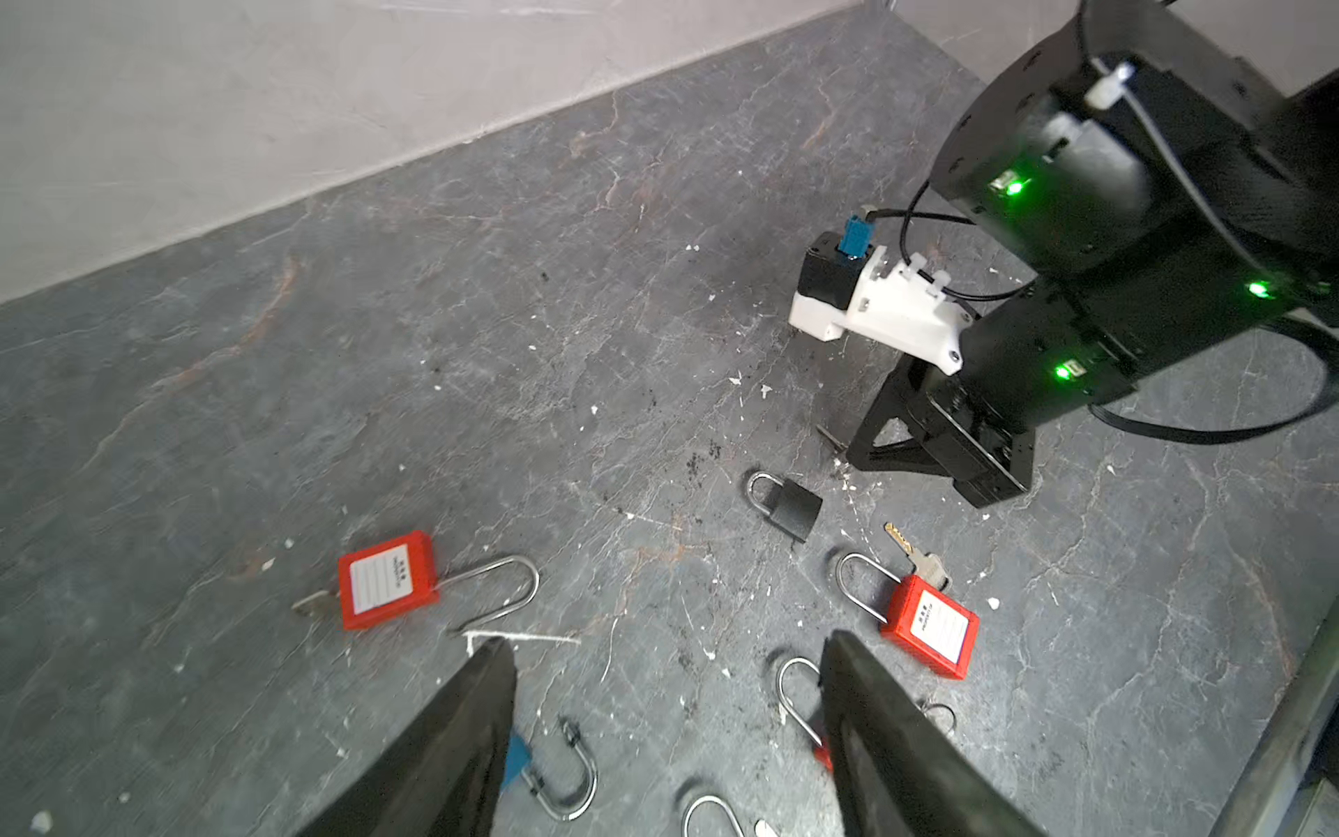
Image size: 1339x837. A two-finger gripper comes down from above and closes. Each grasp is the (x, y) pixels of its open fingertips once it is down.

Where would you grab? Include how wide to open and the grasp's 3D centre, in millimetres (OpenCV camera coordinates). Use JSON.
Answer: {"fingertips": [[900, 669], [929, 578]], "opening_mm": 59, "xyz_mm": [159, 136, 302]}

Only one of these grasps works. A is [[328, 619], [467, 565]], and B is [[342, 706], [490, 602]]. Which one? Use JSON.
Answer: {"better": "A", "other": "misses"}

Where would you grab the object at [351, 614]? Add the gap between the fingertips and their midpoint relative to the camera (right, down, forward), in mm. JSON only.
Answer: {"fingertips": [[390, 530], [407, 635]], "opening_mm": 60, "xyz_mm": [-163, 104, 283]}

